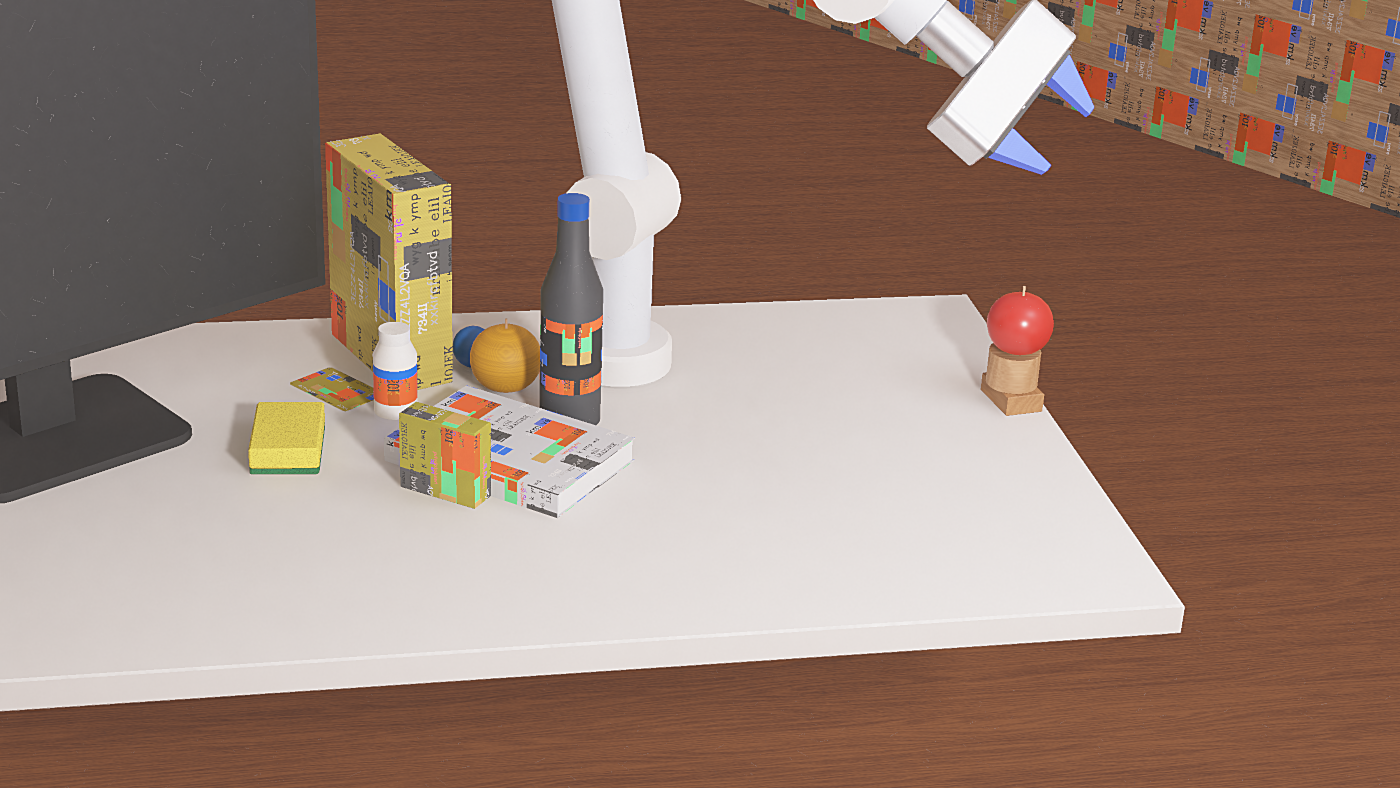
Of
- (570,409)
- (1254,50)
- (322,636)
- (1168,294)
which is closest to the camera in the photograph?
(322,636)

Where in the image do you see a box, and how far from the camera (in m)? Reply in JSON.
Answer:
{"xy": [389, 252], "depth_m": 2.163}

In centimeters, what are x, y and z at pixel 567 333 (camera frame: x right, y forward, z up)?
(-12.6, 211.9, 5.7)

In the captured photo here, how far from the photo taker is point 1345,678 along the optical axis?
3.114 m

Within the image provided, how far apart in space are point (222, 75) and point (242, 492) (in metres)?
0.392

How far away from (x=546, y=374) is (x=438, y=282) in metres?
0.149

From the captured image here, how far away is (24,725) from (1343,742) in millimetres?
1734

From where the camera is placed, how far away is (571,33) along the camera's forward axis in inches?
84.01

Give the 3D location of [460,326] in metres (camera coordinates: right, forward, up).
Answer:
(-0.255, 2.371, 0.072)

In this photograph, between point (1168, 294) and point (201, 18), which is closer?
point (201, 18)

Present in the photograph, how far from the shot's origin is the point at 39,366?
6.770 feet

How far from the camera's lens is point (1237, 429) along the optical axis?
12.429ft

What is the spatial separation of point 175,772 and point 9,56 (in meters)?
1.169

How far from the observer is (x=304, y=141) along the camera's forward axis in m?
2.178

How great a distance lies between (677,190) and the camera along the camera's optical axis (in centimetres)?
223.4

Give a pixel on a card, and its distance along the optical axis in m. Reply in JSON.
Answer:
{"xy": [336, 388], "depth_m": 2.227}

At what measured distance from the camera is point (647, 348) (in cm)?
226.1

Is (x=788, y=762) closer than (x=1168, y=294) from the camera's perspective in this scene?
Yes

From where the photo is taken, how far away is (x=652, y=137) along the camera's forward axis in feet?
16.243
